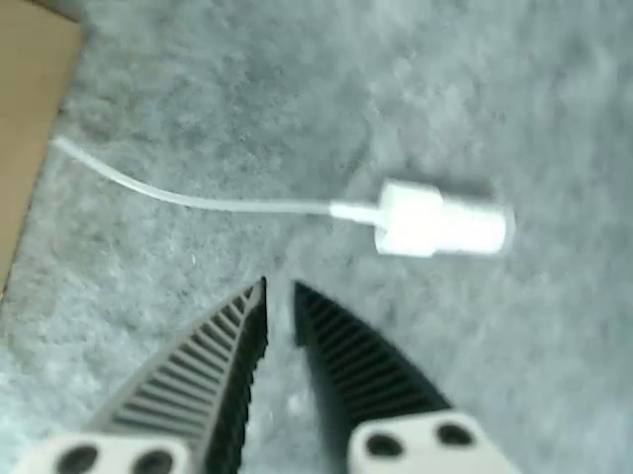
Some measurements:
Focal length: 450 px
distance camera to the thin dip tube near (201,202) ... 17.9 cm
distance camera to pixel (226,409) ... 8.7 cm
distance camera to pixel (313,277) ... 17.7 cm
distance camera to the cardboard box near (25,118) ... 15.9 cm
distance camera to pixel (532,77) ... 15.6 cm
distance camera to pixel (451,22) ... 15.8 cm
